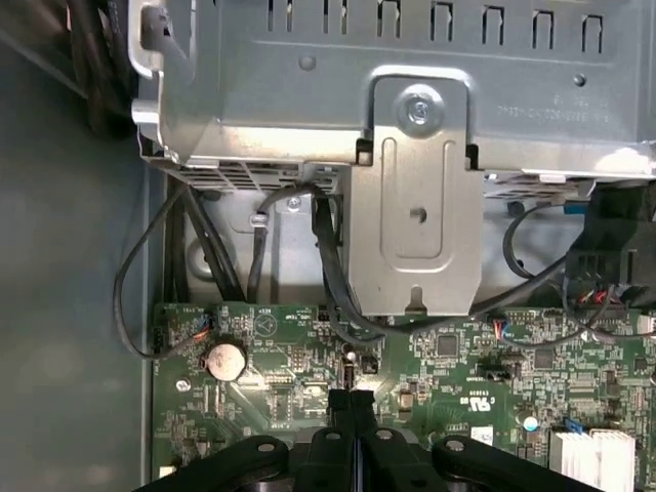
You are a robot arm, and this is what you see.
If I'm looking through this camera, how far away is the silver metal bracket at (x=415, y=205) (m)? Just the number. 0.144
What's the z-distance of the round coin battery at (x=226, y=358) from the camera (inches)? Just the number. 8.5
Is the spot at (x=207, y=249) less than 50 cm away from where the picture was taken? Yes.
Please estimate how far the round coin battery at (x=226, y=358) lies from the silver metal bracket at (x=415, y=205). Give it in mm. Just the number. 133
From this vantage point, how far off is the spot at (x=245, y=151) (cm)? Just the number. 14.1
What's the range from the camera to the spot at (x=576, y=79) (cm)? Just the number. 14.8
